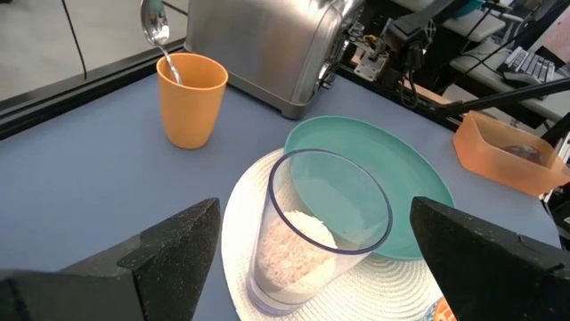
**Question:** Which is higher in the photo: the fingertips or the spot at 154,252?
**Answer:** In the photo, the fingertips appear higher than the spot at 154,252.

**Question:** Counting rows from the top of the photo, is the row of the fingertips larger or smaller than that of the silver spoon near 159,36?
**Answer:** The row number is larger for the fingertips.

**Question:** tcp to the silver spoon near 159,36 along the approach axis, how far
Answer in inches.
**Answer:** The silver spoon near 159,36 is 10 inches ahead.

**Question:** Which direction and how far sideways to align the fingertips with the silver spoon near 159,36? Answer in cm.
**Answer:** Approximately 15 centimeters to the left.

